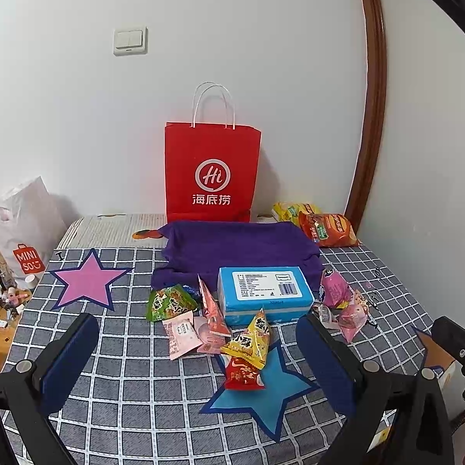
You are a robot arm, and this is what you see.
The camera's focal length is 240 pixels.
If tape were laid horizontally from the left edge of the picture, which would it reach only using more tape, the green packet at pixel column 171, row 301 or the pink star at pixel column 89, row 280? The green packet.
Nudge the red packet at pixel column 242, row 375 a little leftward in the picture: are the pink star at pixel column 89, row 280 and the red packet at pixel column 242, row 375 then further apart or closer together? Closer together.
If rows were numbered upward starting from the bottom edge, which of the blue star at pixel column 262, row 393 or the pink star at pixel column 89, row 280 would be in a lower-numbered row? The blue star.
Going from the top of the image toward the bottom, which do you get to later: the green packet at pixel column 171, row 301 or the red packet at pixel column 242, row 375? The red packet.
